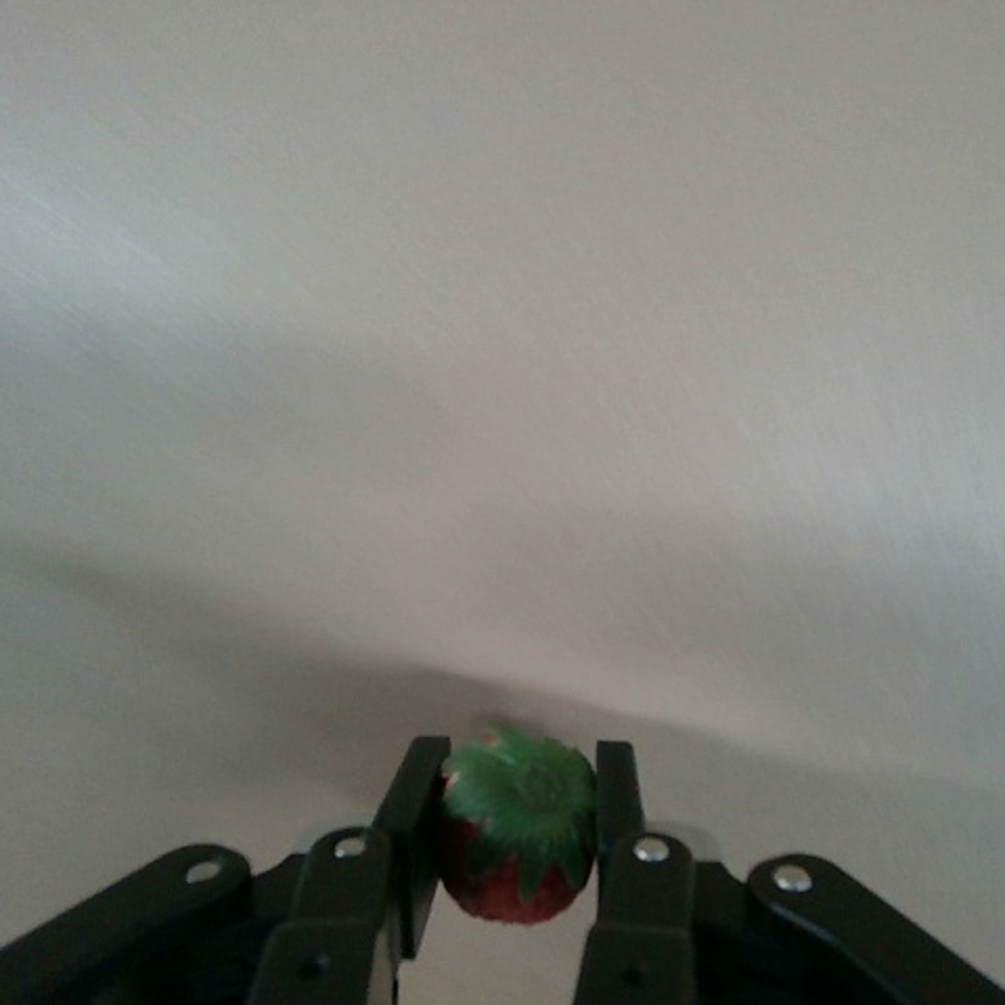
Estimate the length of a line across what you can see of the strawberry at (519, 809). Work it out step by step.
Physical span ≈ 3.2 cm
Endpoints: (514, 924), (523, 731)
Span in the image = √((523 − 514)² + (924 − 731)²) = 193 px
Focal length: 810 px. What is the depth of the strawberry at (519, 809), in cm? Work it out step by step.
Distance = focal length × physical span / span in the image = 810 × 3.2 / 193 = 13.4 cm
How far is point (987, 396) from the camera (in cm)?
18.1
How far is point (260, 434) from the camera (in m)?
0.173
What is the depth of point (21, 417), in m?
0.171
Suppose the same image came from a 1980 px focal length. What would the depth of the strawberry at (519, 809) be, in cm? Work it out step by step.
Distance = focal length × physical span / span in the image = 1980 × 3.2 / 193 = 32.8 cm
